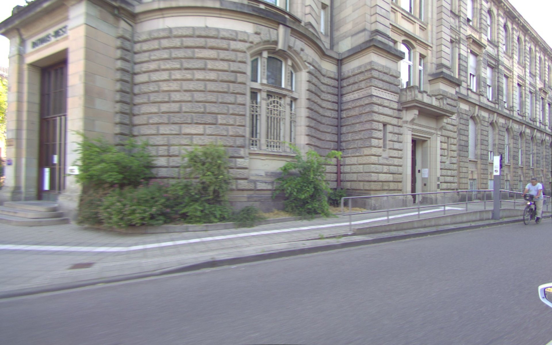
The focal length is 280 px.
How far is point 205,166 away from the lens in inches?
327

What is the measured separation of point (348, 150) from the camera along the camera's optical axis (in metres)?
12.5

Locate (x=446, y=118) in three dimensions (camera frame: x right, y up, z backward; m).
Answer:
(9.25, 2.98, -15.55)

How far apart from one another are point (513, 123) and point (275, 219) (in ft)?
91.1

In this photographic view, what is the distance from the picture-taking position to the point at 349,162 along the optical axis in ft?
40.9

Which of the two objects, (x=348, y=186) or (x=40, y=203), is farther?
(x=348, y=186)

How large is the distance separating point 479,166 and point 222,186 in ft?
68.8

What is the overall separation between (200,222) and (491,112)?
958 inches

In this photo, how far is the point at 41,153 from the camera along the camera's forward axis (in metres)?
11.1

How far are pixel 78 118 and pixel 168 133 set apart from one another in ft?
8.50

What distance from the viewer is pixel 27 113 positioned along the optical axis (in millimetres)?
10820

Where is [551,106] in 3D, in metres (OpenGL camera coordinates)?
(32.23, 7.71, -33.35)

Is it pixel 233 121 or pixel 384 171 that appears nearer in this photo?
pixel 233 121

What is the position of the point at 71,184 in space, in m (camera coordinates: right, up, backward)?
(-6.30, -0.30, -8.63)

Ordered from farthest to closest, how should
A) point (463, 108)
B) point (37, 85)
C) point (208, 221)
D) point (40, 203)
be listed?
point (463, 108) > point (37, 85) > point (40, 203) > point (208, 221)

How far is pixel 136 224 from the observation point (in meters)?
7.25

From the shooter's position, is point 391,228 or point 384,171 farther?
point 384,171

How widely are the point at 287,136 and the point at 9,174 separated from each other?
35.2 feet

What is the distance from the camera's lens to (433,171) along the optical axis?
1449cm

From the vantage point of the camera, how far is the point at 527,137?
28.9 metres

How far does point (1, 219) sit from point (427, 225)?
42.4ft

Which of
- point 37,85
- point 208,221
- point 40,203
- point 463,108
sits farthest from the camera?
point 463,108

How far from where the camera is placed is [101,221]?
24.3 ft
